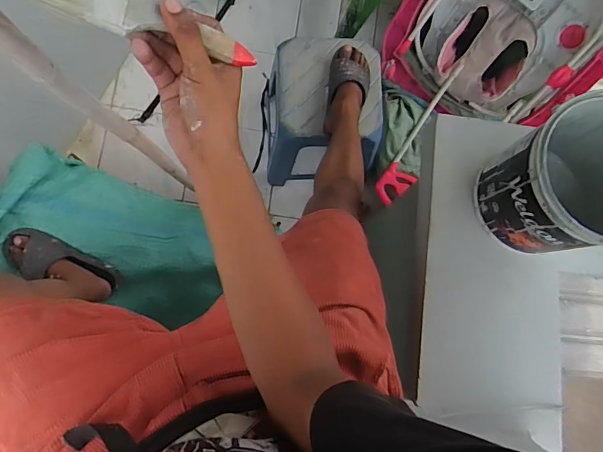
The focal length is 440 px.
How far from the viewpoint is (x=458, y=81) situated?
1.347 m

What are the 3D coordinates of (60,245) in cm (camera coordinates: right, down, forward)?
(-57.7, 4.8, 107.9)

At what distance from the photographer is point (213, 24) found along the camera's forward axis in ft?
1.269

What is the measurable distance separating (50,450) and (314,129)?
0.887 metres

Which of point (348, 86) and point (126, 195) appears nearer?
point (348, 86)

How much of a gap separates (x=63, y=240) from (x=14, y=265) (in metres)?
0.114

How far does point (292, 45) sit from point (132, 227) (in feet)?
2.110

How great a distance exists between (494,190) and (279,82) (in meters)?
0.748

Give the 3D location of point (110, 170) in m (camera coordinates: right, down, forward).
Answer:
(-0.665, -0.193, 1.559)

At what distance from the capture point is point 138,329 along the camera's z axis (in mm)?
582

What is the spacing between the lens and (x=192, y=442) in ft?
1.211

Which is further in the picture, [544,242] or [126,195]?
[126,195]

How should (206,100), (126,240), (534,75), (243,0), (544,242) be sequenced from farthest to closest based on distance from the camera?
1. (243,0)
2. (534,75)
3. (126,240)
4. (544,242)
5. (206,100)

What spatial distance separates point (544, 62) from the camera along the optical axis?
125.1 centimetres

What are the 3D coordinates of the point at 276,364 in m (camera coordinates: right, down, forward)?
(-0.023, 0.127, 0.402)

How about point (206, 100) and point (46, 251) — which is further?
point (46, 251)

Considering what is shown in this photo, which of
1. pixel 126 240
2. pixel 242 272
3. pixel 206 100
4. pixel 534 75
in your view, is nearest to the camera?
pixel 206 100

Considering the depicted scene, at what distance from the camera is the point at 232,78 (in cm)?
39.1

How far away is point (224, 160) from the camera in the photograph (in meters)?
0.379

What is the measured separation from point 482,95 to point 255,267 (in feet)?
3.865

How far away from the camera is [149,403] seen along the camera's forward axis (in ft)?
1.581

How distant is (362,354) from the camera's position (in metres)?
0.499

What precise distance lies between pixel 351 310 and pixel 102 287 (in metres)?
0.749
